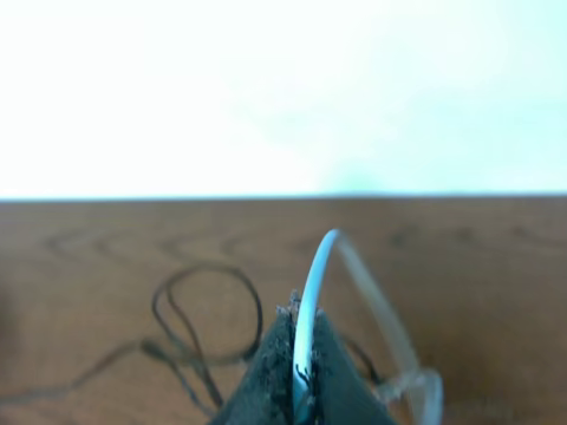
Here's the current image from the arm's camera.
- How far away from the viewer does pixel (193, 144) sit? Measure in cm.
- About 55.6 cm.
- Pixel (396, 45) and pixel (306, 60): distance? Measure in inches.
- About 4.0 in.
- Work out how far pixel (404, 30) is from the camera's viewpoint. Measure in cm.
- About 41.0 cm.
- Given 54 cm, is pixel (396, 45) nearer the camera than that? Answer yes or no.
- Yes.
